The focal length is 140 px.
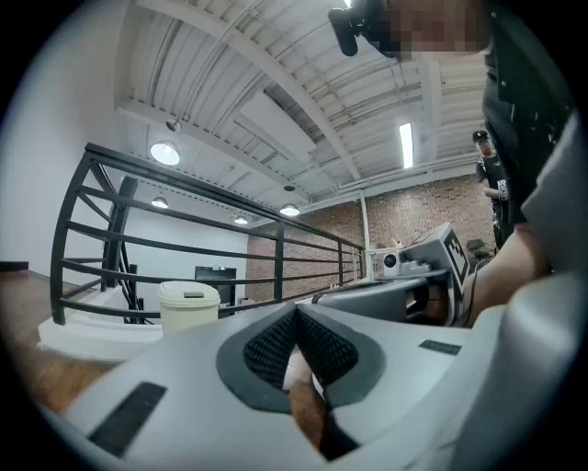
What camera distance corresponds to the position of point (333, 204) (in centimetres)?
503.1

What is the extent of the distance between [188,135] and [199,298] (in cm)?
371.1

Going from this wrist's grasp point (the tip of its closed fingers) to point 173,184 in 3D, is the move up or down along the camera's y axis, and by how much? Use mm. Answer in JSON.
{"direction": "up", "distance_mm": 367}

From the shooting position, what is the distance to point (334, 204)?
5.066 meters

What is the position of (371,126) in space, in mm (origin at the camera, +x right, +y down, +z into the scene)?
(1709, -2398, 2390)

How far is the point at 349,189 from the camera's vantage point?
4332 millimetres

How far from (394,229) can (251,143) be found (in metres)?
4.626

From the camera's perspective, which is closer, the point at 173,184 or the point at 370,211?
the point at 173,184

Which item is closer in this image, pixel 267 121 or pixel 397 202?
pixel 267 121

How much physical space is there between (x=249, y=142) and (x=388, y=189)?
164.69 inches

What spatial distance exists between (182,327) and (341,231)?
4.825 meters

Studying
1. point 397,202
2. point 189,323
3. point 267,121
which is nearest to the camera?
point 189,323

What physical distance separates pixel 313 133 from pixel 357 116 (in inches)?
40.91

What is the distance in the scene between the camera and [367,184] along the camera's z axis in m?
3.875

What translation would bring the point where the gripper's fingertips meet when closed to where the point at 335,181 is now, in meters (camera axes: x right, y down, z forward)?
(1.369, -1.818, 4.277)

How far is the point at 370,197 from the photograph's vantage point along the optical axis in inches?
164.46

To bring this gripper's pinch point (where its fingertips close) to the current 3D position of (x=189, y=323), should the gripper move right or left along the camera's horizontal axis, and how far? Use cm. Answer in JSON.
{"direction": "left", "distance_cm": 40.4}

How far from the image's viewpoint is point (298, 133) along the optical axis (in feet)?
7.931

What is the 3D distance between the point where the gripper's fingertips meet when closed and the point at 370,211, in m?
4.761

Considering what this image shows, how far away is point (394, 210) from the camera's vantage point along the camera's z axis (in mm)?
3668

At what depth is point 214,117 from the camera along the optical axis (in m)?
2.228

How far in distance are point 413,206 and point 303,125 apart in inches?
147.46

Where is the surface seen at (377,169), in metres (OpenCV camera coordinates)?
(2.525, -1.980, 3.667)

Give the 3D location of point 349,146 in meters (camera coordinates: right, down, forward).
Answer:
(1.390, -2.222, 3.046)

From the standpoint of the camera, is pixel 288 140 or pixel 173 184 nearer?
pixel 173 184

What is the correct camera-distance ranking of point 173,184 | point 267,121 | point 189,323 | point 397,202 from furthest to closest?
point 397,202, point 267,121, point 173,184, point 189,323

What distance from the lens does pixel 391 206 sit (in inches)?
146.79
